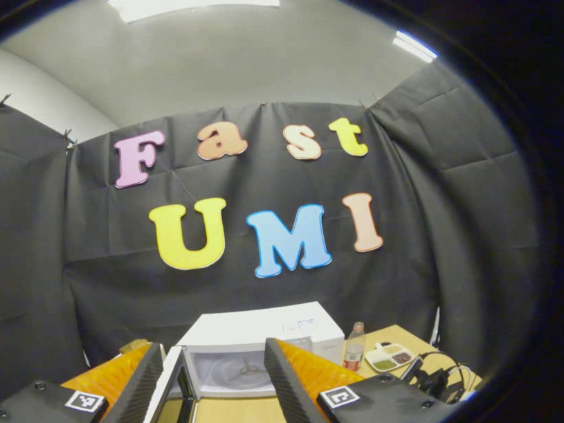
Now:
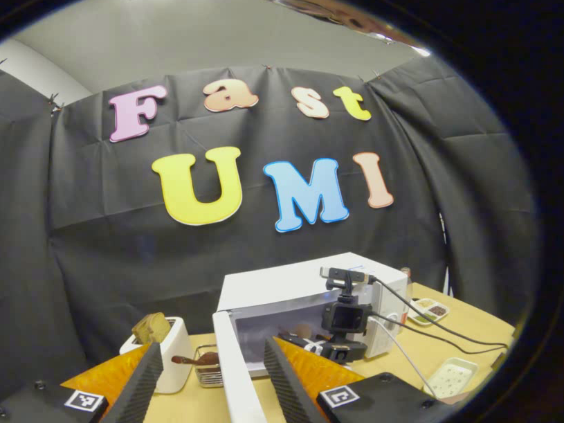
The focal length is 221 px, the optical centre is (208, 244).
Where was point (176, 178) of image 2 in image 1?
[168, 227]
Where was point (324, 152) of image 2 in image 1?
[310, 197]
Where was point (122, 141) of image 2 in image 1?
[126, 188]
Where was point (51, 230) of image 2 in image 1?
[66, 262]
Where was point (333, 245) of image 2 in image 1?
[312, 289]
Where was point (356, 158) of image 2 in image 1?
[345, 200]
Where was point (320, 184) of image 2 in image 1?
[302, 231]
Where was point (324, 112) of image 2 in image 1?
[315, 152]
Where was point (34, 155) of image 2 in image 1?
[51, 197]
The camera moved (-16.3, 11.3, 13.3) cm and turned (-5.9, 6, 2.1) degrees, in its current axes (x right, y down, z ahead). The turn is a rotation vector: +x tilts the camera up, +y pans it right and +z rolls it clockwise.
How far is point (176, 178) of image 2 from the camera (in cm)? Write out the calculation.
In image 1: (168, 227)
Lens distortion: too large to triangulate
Estimated depth: about 84.4 cm
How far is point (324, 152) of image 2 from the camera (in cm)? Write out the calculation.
In image 1: (310, 197)
Lens distortion: too large to triangulate
Estimated depth: about 86.5 cm
